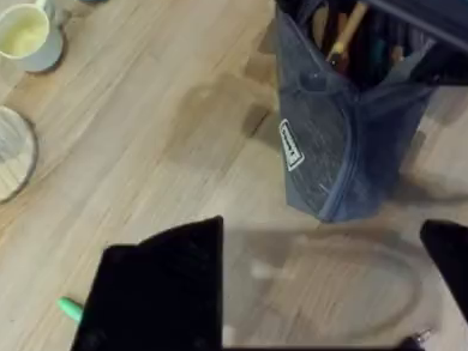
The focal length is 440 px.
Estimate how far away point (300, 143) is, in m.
0.33
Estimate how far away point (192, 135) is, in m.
0.40
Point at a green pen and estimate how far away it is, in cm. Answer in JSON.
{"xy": [64, 302], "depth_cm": 37.0}
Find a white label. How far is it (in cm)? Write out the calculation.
Position in the image: (293, 155)
Edges: (286, 120), (296, 166)
Span in pixels = √((296 − 286)² + (166 − 120)²) = 47 px
Actual span ≈ 3.7 cm
Distance from the camera = focal length × actual span / span in pixels = 440 × 3.7 / 47 = 34.6 cm
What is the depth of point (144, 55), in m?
0.42
